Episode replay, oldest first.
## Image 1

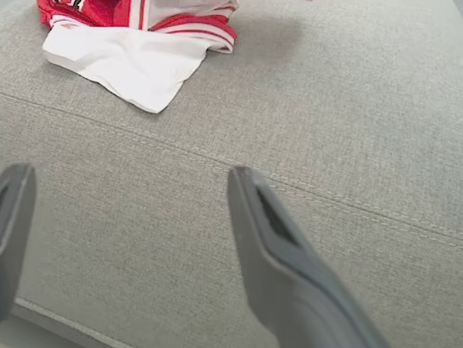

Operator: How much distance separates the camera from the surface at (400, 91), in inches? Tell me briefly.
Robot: That's 17.8in.
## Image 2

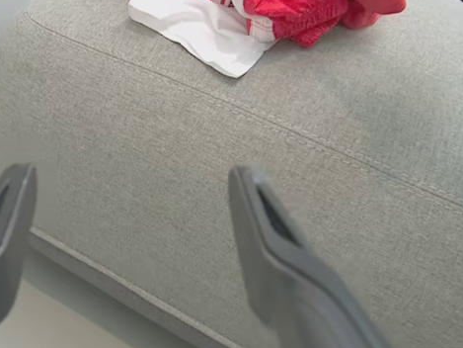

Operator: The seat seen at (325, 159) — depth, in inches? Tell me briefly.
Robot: It's roughly 14.6in from the lens.
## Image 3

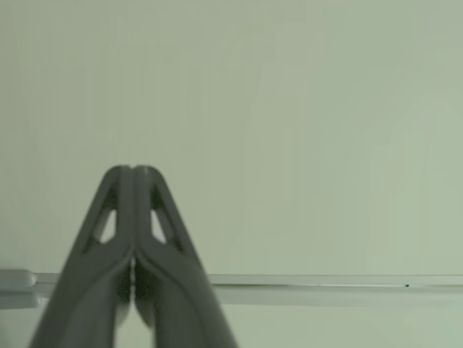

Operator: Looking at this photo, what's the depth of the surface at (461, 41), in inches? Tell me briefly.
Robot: Close to 27.1in.
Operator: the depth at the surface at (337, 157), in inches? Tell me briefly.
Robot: Approximately 31.4in.
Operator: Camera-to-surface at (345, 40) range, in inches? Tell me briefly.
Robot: It's roughly 26.7in from the lens.
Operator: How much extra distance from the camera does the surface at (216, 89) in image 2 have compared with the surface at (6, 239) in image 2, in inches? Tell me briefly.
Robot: Roughly 12.0in farther from the camera.
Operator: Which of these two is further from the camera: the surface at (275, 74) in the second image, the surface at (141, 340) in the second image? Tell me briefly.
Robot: The surface at (141, 340) in the second image, by depth.
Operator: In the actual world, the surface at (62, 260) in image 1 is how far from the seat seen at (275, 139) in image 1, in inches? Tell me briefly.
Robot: About 8.0in, straight-line.
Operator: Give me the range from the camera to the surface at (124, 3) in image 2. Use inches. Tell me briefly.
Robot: It's 16.5in away.
